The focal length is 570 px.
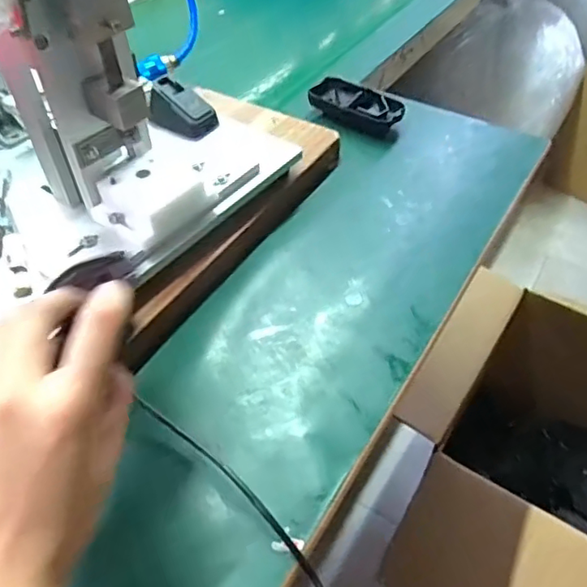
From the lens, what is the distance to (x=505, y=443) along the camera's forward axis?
1.009m

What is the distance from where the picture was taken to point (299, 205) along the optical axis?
1.880 ft

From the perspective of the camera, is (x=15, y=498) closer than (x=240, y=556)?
Yes

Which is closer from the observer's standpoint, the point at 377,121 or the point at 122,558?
the point at 122,558

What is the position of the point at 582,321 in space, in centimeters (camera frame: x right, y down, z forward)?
(47.3, 4.5, 92.6)

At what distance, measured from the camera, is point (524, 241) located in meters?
1.628

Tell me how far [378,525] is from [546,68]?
43.56 inches

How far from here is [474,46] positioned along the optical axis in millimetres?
1325

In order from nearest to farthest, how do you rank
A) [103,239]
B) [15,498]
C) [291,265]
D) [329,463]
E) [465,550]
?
1. [15,498]
2. [329,463]
3. [103,239]
4. [291,265]
5. [465,550]

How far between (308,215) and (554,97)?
1.086 metres

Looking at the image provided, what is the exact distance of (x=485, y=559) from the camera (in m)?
0.697

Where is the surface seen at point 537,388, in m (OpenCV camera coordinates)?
(0.425, 0.165, 0.985)

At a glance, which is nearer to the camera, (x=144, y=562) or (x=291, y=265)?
(x=144, y=562)

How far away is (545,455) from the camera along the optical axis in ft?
3.217

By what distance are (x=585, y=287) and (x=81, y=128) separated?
4.851ft

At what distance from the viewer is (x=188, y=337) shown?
456 mm

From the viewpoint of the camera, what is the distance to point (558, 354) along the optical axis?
958 mm

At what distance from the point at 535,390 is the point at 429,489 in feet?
1.166

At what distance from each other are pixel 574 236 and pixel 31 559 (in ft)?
5.335

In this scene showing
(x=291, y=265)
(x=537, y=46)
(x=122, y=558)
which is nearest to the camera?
(x=122, y=558)

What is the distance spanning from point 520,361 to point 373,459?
0.353 m

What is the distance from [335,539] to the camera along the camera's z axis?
1070 millimetres

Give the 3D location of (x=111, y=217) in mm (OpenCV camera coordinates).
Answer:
(-141, -59, 439)
